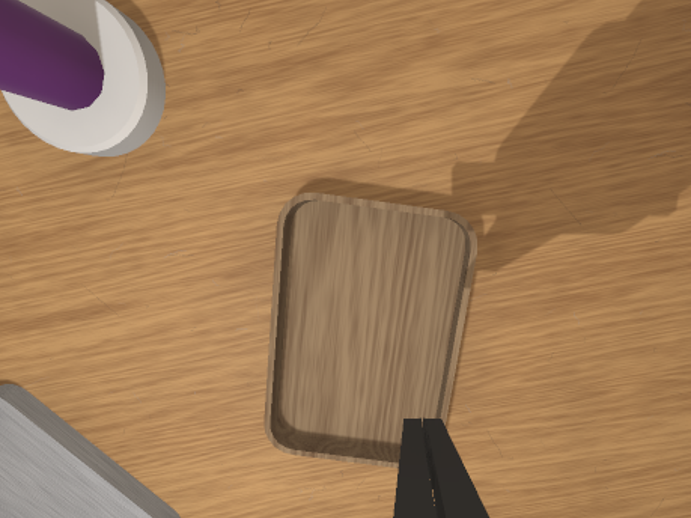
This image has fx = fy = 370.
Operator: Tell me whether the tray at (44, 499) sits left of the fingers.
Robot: yes
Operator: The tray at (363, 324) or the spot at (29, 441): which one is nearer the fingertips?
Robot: Pretty sure it's the tray at (363, 324).
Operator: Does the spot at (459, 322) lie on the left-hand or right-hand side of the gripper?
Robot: Right for the spot at (459, 322).
